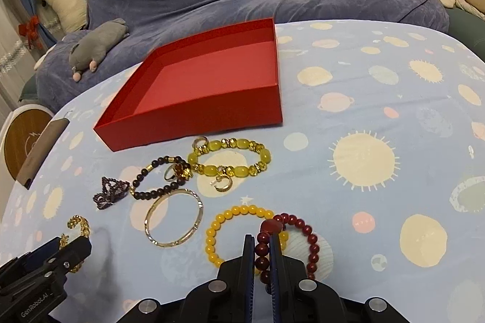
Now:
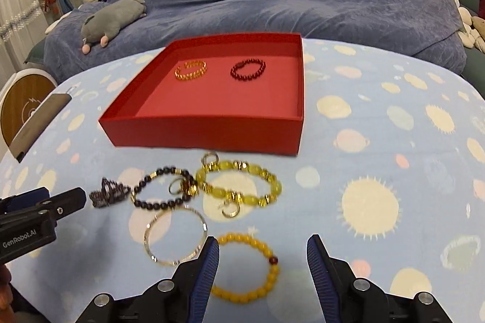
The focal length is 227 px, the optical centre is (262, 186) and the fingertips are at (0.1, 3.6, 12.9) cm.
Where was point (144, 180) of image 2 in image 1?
[141, 173]
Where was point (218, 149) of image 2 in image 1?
[206, 133]
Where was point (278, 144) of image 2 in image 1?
[261, 115]
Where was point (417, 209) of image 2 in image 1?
[415, 155]
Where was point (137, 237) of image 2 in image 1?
[138, 226]
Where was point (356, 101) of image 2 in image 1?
[336, 67]
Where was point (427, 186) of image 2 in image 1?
[423, 132]
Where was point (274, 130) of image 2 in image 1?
[255, 103]
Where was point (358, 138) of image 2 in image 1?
[342, 99]
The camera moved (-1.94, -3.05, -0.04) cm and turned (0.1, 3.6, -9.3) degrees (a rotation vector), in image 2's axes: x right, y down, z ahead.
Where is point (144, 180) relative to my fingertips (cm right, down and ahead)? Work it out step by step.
Same point in image 1: (141, 173)
Lens distortion: too large to triangulate
Depth: about 22.2 cm
Right of the camera: about -12.8 cm
Down from the camera: about -0.7 cm
From the fingertips = (right, down, depth) - fingertips = (-12.8, -0.7, 22.2) - (0.1, 3.6, 12.9) = (-12.9, -4.3, 9.3) cm
Would closing now pinch that exact spot? no
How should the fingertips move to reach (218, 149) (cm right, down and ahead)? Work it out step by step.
Same point in image 1: (206, 133)
Lens distortion: too large to triangulate
Depth: about 24.6 cm
Right of the camera: about -4.9 cm
Down from the camera: about -4.1 cm
From the fingertips = (right, down, depth) - fingertips = (-4.9, -4.1, 24.6) - (0.1, 3.6, 12.9) = (-5.0, -7.7, 11.7) cm
Would closing now pinch that exact spot? no
